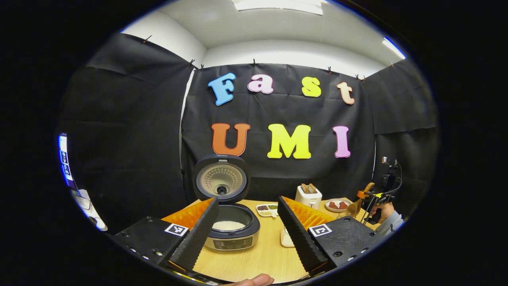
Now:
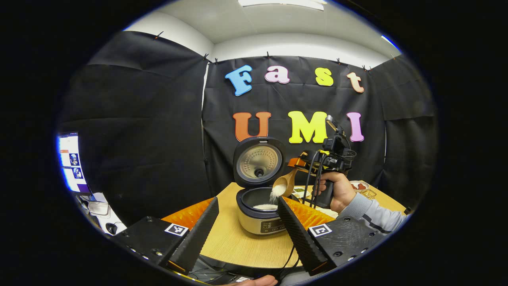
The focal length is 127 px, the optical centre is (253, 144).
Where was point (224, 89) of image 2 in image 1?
[205, 97]
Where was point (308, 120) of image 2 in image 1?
[290, 134]
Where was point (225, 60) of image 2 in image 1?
[210, 66]
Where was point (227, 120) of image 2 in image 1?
[205, 131]
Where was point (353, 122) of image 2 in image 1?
[339, 137]
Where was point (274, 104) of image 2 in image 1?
[255, 115]
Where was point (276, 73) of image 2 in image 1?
[260, 82]
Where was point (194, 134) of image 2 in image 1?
[172, 142]
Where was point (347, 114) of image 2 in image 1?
[334, 128]
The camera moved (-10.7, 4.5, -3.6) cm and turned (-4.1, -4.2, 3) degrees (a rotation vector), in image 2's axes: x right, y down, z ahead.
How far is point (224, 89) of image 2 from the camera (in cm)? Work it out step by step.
Same point in image 1: (205, 97)
Lens distortion: too large to triangulate
Depth by eye ≈ 99.0 cm
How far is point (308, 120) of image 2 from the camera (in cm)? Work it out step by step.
Same point in image 1: (290, 134)
Lens distortion: too large to triangulate
Depth by eye ≈ 90.9 cm
